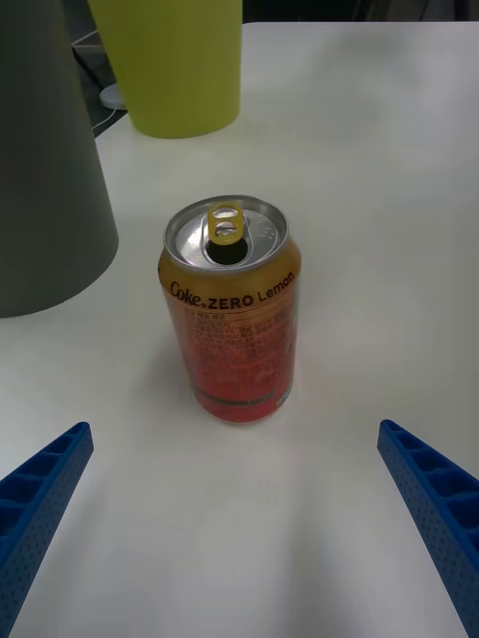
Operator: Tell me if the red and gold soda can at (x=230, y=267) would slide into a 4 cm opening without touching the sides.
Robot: Nope.
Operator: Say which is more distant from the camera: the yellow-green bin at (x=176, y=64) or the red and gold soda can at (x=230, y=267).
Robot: The yellow-green bin lies farther out.
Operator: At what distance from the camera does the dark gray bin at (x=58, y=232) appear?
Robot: About 29.8 cm from the camera.
